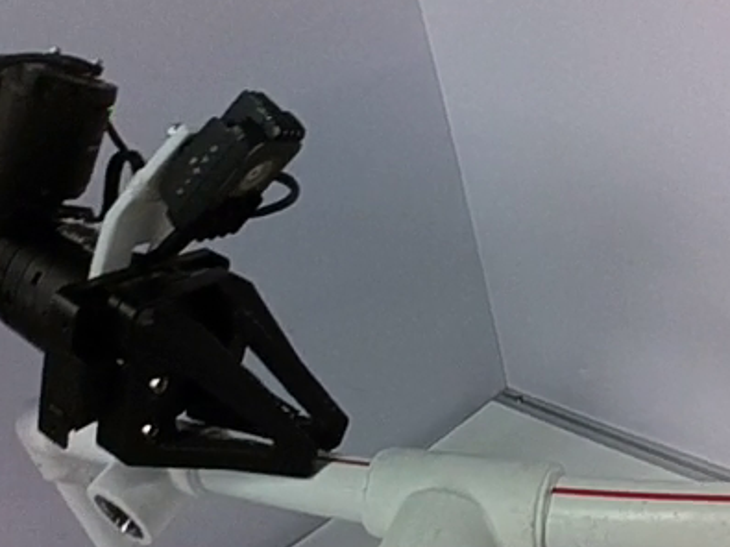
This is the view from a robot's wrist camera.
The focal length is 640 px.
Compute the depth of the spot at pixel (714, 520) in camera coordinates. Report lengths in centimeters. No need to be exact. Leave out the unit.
15
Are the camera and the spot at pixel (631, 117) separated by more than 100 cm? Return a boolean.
false
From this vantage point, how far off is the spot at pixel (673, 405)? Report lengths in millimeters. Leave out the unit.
680
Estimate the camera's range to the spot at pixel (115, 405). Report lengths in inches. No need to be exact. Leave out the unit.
9
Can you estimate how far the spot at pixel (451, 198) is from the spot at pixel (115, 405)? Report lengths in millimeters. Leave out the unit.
647
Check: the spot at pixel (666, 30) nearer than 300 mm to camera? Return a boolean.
false
